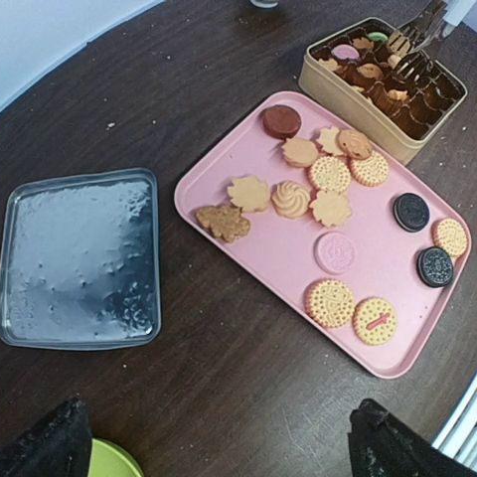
Is 44 cm more than the distance from the fingertips to the green bowl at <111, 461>?
yes

How far forward is the pink round cookie at <334, 252>, measured from the fingertips along where the gripper points?
23.3 cm

Where's the pink round cookie at <334, 252> relative to the claw, left or right?
right

